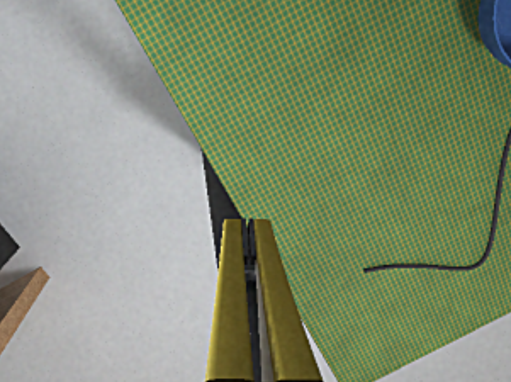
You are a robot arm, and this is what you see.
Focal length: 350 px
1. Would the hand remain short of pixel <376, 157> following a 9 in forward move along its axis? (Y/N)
Y
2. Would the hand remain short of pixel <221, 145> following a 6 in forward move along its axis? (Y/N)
Y
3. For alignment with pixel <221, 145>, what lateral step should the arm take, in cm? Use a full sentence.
With respect to the gripper tips, the lateral displacement of pixel <221, 145> is 1.3 cm to the left.
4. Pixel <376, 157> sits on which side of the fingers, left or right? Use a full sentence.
For alignment with pixel <376, 157>, the direction of travel is right.
